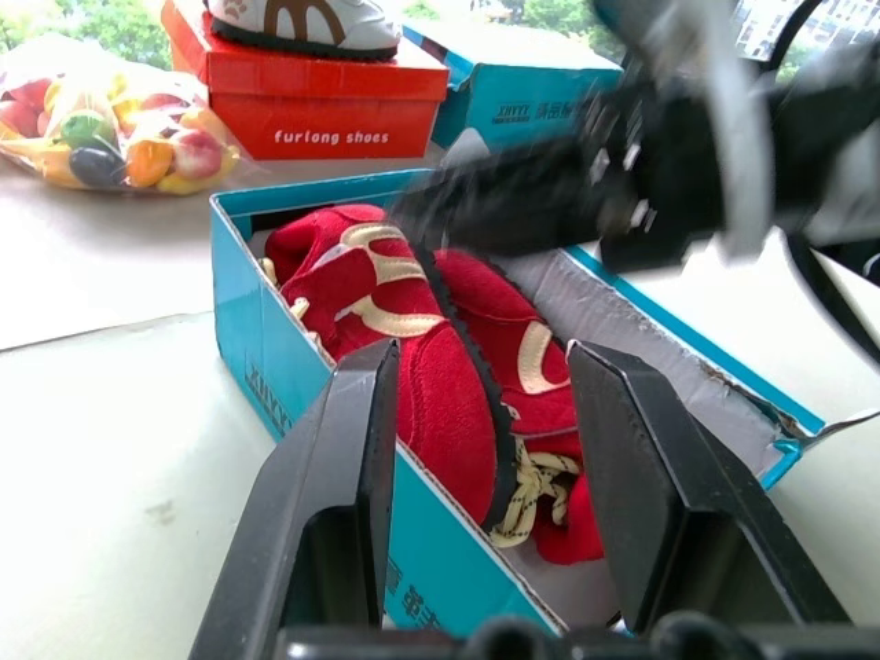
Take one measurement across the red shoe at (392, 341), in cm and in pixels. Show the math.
True span ≈ 13.7 cm
Endpoints: (308, 215), (504, 509)
Span in the image = √((504 − 308)² + (509 − 215)²) = 353 px
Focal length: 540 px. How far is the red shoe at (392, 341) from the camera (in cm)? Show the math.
Distance = focal length × true span ÷ span in the image = 540 × 13.7 ÷ 353 = 21.0 cm
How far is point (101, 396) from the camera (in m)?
0.248
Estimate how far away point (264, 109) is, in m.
0.435
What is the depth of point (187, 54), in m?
0.431
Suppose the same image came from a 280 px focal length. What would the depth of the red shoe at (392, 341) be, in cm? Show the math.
Distance = focal length × true span ÷ span in the image = 280 × 13.7 ÷ 353 = 10.9 cm
